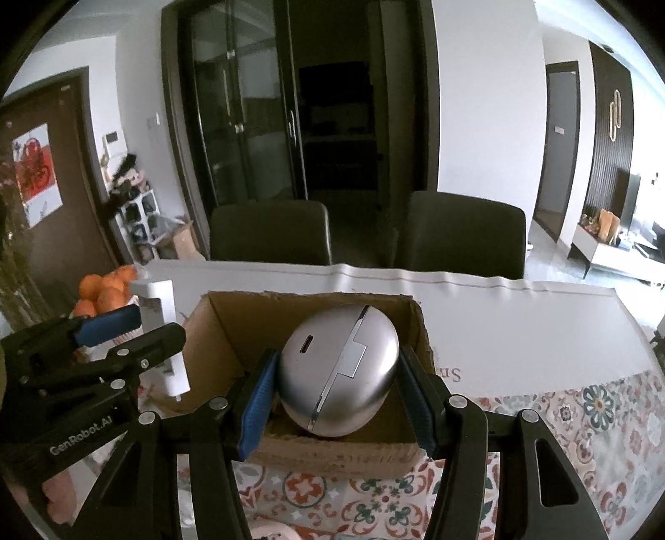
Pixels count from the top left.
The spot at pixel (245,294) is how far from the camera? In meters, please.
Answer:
0.26
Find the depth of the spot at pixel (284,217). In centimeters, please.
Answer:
63
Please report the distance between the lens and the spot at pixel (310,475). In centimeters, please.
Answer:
22
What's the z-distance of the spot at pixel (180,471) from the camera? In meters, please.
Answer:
0.21
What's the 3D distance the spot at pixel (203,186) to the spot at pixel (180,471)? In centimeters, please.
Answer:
171
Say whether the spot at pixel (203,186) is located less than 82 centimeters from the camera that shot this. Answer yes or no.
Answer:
no
